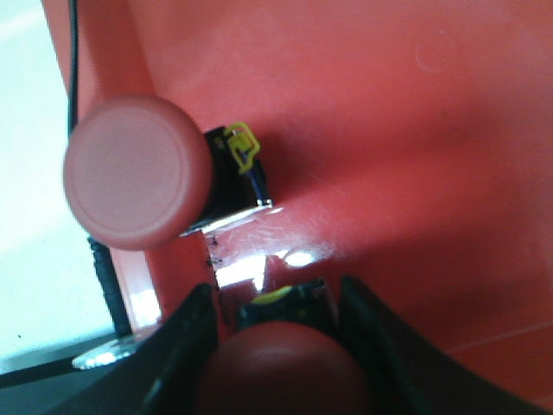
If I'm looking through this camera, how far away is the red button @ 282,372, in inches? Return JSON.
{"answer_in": 3.6}
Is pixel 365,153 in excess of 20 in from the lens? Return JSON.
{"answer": false}
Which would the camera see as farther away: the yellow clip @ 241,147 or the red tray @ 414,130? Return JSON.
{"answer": "red tray"}
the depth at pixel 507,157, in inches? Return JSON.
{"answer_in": 6.4}
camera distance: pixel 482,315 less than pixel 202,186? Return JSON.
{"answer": false}
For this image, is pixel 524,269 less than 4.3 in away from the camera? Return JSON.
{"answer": false}
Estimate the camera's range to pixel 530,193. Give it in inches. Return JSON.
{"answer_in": 6.3}
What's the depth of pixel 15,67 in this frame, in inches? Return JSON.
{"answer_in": 7.9}
